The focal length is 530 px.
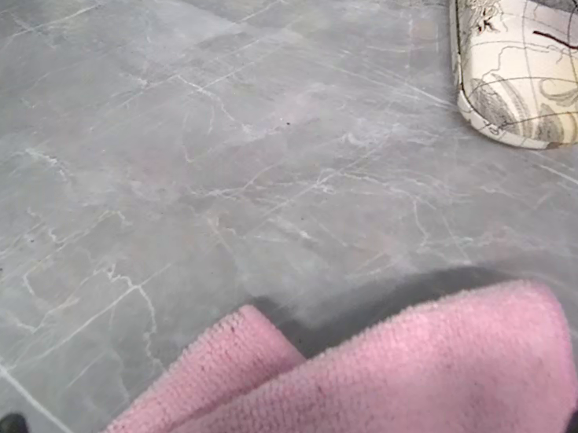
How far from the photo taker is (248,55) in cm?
27.1

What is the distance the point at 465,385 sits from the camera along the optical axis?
5.97 inches

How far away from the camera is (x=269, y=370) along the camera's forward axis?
167 millimetres

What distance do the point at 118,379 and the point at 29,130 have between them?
4.98 inches

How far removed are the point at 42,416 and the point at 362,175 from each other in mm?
144

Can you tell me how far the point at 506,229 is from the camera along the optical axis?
0.699 feet

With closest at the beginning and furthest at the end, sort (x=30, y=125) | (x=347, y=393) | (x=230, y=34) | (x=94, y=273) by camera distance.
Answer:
(x=347, y=393)
(x=94, y=273)
(x=30, y=125)
(x=230, y=34)

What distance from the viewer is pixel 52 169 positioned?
0.23m

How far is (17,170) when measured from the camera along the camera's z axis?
9.19 inches

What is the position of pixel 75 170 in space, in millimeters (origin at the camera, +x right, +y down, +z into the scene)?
(-94, -20, 232)

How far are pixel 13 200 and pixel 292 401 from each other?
0.496 ft

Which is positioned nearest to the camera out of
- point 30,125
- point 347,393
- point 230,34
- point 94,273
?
point 347,393

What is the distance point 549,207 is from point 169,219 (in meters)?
0.15

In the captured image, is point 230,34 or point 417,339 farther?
point 230,34

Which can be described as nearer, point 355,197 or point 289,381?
point 289,381

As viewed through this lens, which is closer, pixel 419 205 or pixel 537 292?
pixel 537 292

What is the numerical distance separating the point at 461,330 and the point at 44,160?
0.19 m

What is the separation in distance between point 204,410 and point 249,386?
0.01 meters

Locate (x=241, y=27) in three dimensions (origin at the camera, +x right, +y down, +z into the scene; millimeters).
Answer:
(-26, -100, 286)

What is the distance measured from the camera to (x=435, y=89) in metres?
0.26

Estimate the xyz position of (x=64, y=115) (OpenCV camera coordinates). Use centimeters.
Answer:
(-10.9, -4.7, 25.1)

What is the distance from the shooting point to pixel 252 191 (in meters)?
0.23

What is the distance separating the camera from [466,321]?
0.16m
